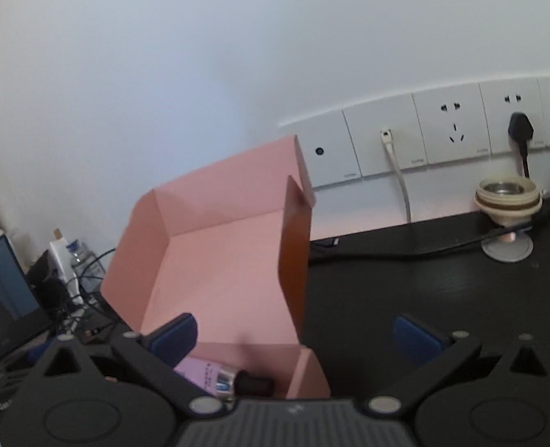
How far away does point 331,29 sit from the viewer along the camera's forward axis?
0.30 metres

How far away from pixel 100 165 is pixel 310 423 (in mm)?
598

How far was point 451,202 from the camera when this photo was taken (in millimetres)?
336

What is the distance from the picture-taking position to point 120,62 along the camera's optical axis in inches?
15.67

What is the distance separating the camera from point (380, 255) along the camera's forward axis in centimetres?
31.2

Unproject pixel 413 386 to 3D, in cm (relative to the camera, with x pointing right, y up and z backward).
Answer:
(3.1, -3.7, -5.7)

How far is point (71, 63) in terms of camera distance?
0.42 metres

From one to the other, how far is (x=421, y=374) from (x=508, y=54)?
37.1 cm

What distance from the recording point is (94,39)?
1.277 ft

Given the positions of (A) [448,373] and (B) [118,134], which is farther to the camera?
(B) [118,134]

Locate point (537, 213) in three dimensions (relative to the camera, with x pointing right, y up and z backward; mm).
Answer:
(294, 18, -247)

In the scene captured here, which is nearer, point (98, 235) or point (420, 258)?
point (420, 258)

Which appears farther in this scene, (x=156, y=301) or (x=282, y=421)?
(x=156, y=301)

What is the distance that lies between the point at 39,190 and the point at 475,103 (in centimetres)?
93.6

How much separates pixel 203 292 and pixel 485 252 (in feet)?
0.87

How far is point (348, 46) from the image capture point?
30.1 centimetres

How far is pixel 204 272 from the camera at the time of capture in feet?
0.81
